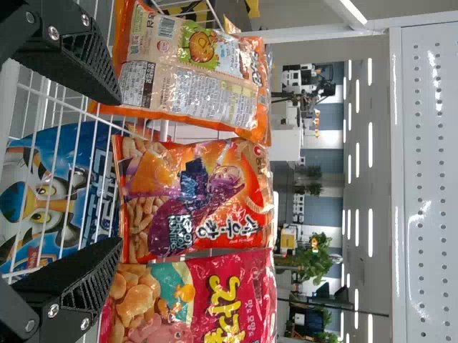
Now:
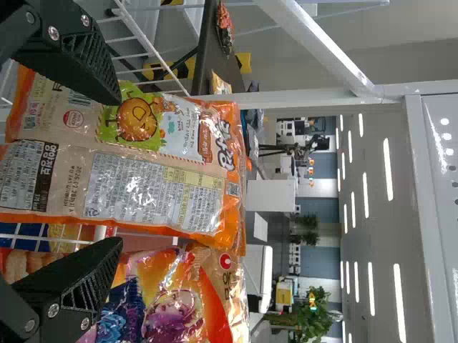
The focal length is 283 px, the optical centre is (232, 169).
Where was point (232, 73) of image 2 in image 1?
[241, 17]
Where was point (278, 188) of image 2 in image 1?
[284, 137]
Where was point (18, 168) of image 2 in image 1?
[133, 79]
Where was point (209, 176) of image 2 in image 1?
[247, 88]
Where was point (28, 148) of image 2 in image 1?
[137, 66]
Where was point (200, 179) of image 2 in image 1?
[242, 90]
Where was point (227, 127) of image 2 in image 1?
[257, 56]
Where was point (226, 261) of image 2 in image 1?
[258, 150]
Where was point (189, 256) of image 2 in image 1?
[234, 145]
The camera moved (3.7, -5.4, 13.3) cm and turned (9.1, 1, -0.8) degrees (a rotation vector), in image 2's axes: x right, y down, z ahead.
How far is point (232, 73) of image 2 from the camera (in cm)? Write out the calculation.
Same point in image 1: (241, 17)
Lens distortion: small
Corrected for the turn = (241, 17) rotated by (-9.1, -1, 0.8) degrees = (237, 71)
Disparity in x = 237 - 232 = 5 px, too small to triangulate
Depth ≈ 154.3 cm
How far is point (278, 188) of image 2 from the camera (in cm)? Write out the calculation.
Same point in image 1: (284, 137)
Lens distortion: small
Corrected for the turn = (284, 137) rotated by (-9.1, -1, 0.8) degrees = (279, 183)
Disparity in y = 183 - 188 = -5 px, too small to triangulate
Depth ≈ 484.8 cm
